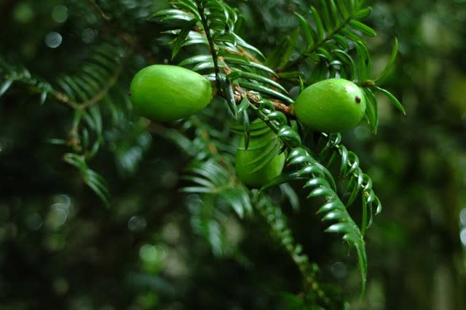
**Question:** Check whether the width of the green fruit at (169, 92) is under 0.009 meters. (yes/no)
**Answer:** no

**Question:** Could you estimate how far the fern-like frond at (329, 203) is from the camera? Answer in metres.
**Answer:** 0.258

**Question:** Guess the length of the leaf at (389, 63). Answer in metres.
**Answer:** 0.019

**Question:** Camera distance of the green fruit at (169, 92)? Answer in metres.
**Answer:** 0.264

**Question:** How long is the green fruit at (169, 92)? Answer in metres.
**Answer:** 0.030

